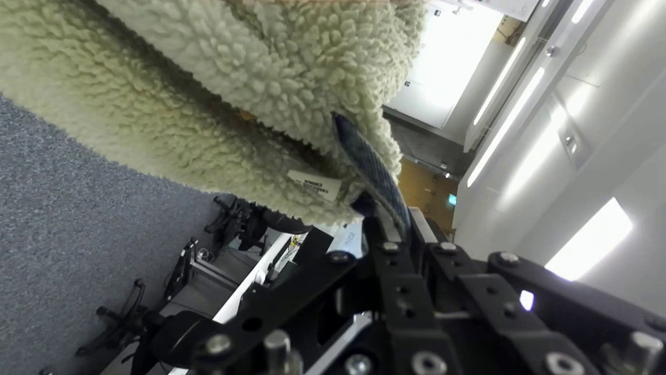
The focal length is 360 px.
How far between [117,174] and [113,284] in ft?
3.200

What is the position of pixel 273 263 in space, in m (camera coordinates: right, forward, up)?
(-0.597, 3.954, -0.847)

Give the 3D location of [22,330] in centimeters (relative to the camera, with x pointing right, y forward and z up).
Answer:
(-175.2, 204.4, -82.5)

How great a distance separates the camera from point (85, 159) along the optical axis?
1912mm

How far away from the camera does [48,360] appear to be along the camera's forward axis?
236.2 centimetres

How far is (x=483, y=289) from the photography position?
0.096m

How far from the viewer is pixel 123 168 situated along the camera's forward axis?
2212 mm

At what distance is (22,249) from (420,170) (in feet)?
20.222

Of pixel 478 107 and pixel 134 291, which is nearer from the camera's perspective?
pixel 134 291

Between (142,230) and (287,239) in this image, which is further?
(287,239)

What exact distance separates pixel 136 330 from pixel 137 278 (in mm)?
406

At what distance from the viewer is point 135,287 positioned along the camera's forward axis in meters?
2.954

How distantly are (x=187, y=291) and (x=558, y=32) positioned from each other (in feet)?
15.171

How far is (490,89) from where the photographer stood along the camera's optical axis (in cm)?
623.4

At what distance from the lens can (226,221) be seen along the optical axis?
151.45 inches

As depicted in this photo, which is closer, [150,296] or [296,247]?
[150,296]

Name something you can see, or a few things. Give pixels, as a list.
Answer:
- white label (315,183)

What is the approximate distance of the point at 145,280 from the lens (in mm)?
3045
